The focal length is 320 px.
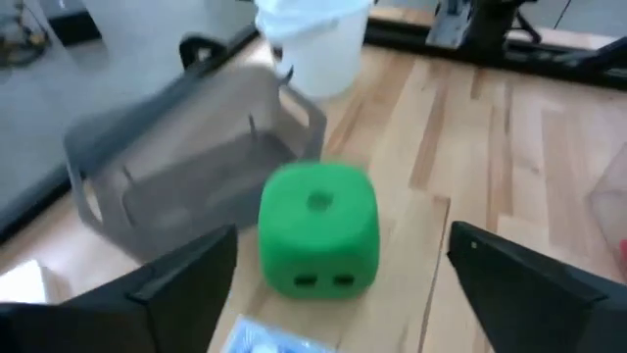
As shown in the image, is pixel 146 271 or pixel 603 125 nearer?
pixel 146 271

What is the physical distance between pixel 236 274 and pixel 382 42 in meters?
0.429

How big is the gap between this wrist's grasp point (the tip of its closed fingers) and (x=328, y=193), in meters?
0.106

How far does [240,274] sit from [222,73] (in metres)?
0.196

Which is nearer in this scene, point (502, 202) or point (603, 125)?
point (502, 202)

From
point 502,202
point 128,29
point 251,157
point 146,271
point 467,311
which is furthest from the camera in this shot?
point 128,29

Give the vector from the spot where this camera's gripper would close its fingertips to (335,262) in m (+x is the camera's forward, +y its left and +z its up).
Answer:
(0.088, -0.002, -0.032)

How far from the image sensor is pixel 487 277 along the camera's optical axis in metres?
0.086

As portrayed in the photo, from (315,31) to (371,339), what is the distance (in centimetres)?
29.8

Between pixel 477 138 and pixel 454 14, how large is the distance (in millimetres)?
297

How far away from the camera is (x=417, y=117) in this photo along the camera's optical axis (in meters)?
0.397

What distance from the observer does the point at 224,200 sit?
0.811ft

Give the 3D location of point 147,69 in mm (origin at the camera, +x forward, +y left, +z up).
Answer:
(2123, 1138, 745)

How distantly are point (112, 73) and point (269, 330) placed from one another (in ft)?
8.044

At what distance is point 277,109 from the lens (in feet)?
1.134

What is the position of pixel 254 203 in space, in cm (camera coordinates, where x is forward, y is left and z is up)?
(26.9, 5.3, -2.0)

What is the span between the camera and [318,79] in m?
0.399

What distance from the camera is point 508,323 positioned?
79 millimetres

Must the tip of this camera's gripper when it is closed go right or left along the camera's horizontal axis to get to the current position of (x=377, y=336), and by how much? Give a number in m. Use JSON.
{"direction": "right", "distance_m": 0.034}

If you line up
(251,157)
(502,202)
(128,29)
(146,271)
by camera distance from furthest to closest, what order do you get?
(128,29) → (251,157) → (502,202) → (146,271)

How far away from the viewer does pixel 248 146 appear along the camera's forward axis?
0.365 metres

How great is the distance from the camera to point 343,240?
191 mm

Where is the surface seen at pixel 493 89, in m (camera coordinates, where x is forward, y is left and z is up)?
(0.434, -0.243, 0.124)

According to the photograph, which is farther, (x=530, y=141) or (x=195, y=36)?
(x=195, y=36)

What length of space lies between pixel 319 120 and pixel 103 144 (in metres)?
0.192

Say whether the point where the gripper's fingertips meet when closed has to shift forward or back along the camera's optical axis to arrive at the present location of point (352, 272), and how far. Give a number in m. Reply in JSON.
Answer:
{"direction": "forward", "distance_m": 0.099}

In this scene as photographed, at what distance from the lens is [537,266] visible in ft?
0.238
